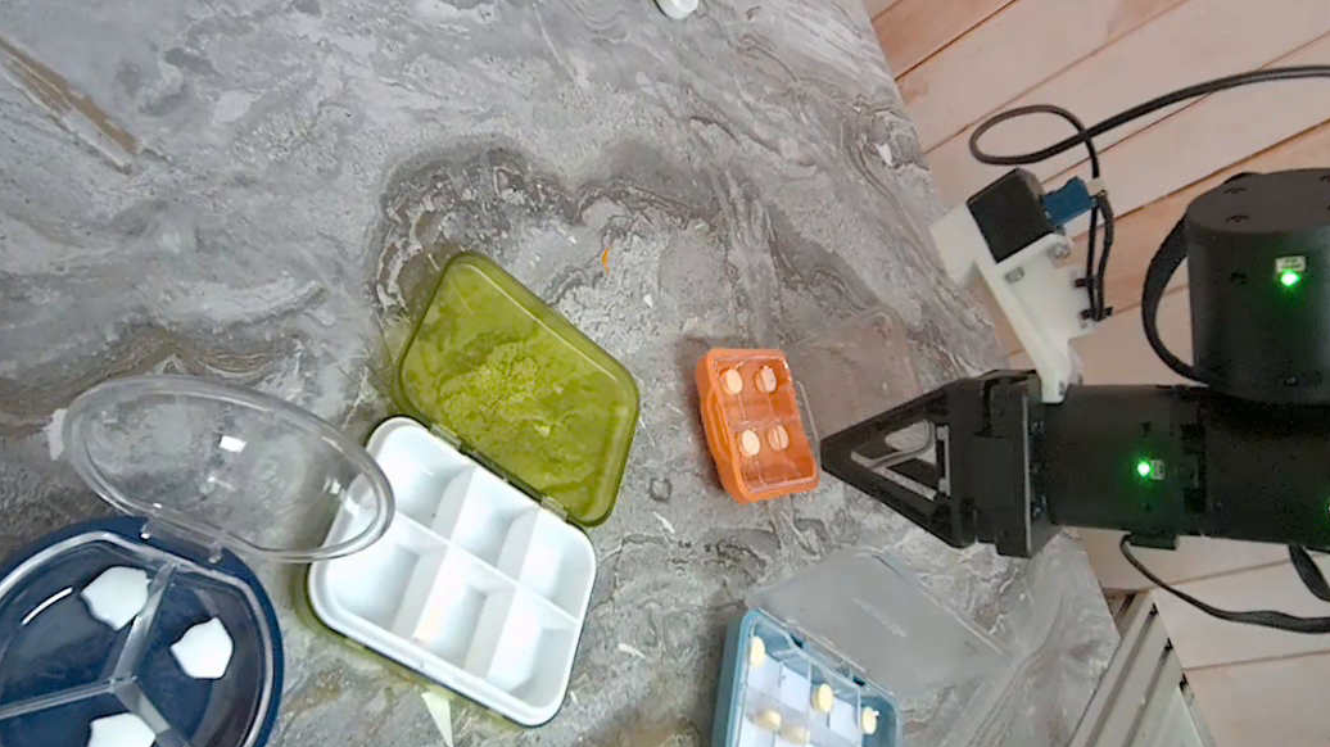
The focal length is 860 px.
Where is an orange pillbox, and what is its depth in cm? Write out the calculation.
Pixel: (758, 431)
Edge pixels: (729, 349), (778, 495)
Span in the image = sqrt((778 - 729)^2 + (495 - 349)^2) = 154 px
True span: about 6.9 cm
Distance = focal length * true span / span in the image = 860 * 6.9 / 154 = 38.5 cm
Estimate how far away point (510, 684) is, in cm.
27.5
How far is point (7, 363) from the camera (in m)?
0.22
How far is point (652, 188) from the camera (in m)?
0.43
